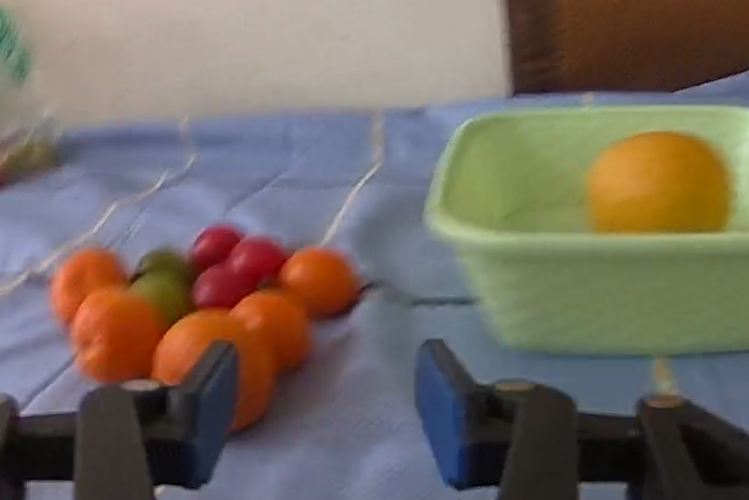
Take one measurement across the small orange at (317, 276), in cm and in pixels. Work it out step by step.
Real span ≈ 3.2 cm
Endpoints: (293, 253), (349, 307)
Span in the image = √((349 - 293)² + (307 - 253)²) = 78 px
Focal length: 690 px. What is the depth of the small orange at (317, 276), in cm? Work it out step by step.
Depth = focal length · real span / span in the image = 690 · 3.2 / 78 = 28.3 cm
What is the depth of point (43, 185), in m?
0.52
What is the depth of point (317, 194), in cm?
42.8
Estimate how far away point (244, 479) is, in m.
0.20
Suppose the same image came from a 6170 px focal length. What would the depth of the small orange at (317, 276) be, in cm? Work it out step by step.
Depth = focal length · real span / span in the image = 6170 · 3.2 / 78 = 253.1 cm
